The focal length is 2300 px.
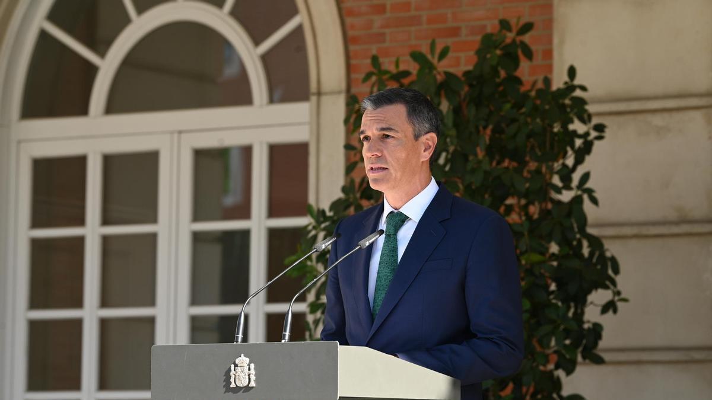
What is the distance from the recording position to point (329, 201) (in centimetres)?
1073

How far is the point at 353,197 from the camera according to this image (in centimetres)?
891

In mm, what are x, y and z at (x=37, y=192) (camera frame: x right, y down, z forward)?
(-1762, -43, 12695)

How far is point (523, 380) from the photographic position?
8133 millimetres

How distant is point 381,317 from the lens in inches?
187

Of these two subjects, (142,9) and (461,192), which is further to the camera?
(142,9)

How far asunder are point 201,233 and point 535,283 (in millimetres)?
4084

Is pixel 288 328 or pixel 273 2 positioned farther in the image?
pixel 273 2

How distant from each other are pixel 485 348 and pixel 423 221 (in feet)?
1.51

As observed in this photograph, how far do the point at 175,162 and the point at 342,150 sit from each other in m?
1.55

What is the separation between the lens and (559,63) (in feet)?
32.7

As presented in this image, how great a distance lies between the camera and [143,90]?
489 inches

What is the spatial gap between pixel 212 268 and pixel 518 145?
385 centimetres

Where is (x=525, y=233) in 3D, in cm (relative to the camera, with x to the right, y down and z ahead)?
(60, 12, 816)

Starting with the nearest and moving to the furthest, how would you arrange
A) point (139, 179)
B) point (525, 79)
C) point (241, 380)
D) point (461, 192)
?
point (241, 380) < point (461, 192) < point (525, 79) < point (139, 179)

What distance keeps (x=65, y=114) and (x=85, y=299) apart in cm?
107

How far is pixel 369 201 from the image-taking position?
9.24 metres

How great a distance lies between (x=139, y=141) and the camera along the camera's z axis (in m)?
12.2

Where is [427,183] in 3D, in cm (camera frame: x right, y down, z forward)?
(16, -4, 514)

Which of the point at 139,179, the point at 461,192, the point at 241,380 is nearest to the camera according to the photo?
the point at 241,380

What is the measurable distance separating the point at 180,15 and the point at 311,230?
3.48 metres

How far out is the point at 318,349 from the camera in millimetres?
3668

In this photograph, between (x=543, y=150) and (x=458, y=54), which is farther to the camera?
(x=458, y=54)
